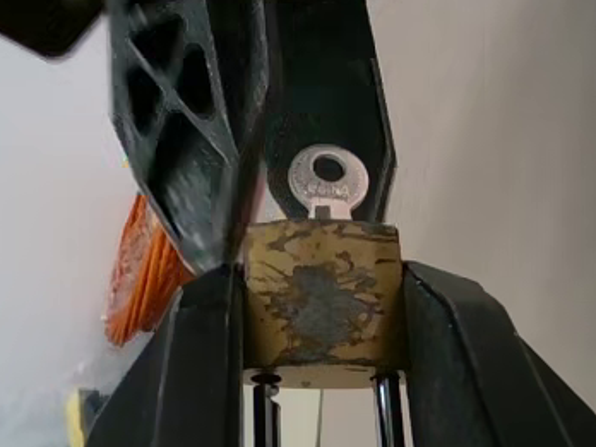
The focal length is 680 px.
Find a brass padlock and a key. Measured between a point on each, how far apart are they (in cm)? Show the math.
Brass padlock: at (321, 314), depth ≈ 9.1 cm
Key: at (321, 182), depth ≈ 11.6 cm
Difference in the image plane ≈ 2.1 cm
Depth difference = 11.6 - 9.1 = 2.5 cm
Total distance = sqrt(difference in the image plane^2 + depth difference^2) = sqrt(2.1^2 + 2.5^2) = 3.3 cm
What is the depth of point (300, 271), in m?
0.09
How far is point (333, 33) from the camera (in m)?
0.13
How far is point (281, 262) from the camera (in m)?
0.09
